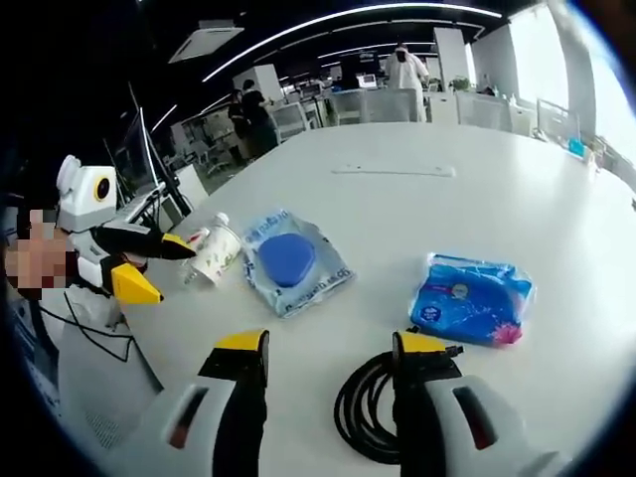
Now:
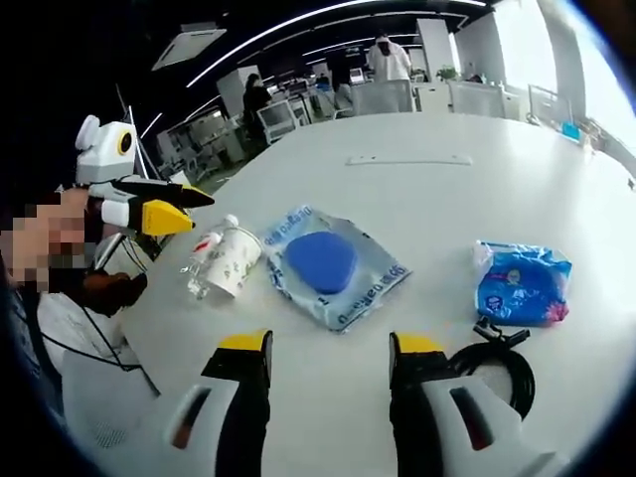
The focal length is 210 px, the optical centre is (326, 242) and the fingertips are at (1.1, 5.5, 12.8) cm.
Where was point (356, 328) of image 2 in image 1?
[296, 317]
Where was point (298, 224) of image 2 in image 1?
[276, 225]
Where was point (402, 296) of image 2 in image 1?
[342, 295]
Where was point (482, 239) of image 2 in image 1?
[437, 252]
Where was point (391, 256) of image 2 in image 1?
[341, 260]
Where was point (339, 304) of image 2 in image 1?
[290, 296]
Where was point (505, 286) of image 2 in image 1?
[448, 299]
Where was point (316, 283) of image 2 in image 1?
[276, 277]
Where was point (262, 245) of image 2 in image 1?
[242, 242]
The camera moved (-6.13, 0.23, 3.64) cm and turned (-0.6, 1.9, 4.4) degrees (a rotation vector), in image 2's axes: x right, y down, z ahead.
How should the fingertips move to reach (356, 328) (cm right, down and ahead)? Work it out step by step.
In image 1: (296, 317)
Lens distortion: small
Corrected for the turn = (296, 317) rotated by (0.6, -1.9, -4.4) degrees = (295, 317)
Shift in x = 295 - 356 = -61 px
Pixels from centre = 295 - 326 = -31 px
Depth = (focal length * move right - pixels from centre * move ahead) / shift = (210 * (-6.13) - (-31) * 3.64) / (-61) = (-1287.3 - (-112.84)) / (-61) = -1174.46 / (-61) = 19.3 cm
Right of the camera ≈ 2.9 cm
Down from the camera ≈ 8.5 cm
Offset = (right, down, depth) - fingertips = (2.9, 8.5, 19.3) - (1.1, 5.5, 12.8) = (1.8, 3.0, 6.5) cm
Is that point where the fingertips would close? no
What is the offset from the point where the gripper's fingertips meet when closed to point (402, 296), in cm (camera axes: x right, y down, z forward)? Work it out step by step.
In image 1: (342, 295)
Lens distortion: too large to triangulate
Depth by eye ≈ 20.7 cm
Right of the camera ≈ 8.0 cm
Down from the camera ≈ 5.7 cm
Offset = (right, down, depth) - fingertips = (8.0, 5.7, 20.7) - (1.1, 5.5, 12.8) = (6.9, 0.2, 7.9) cm
Is that point where the fingertips would close? no
